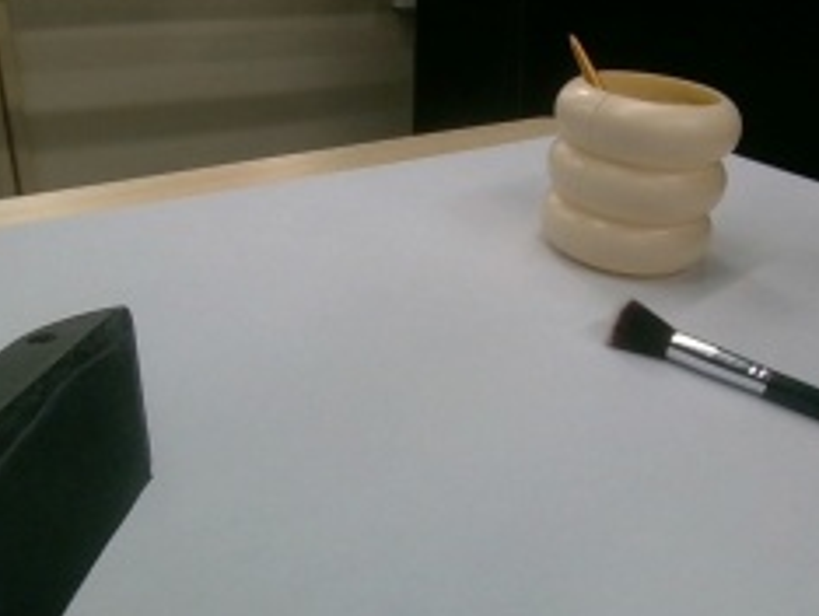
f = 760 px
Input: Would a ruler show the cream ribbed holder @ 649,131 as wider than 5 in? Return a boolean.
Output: False
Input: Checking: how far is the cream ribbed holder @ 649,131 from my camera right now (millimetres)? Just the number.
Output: 389
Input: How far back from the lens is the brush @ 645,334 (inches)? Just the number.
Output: 14.0
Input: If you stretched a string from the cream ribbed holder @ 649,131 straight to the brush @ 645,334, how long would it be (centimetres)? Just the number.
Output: 10.8
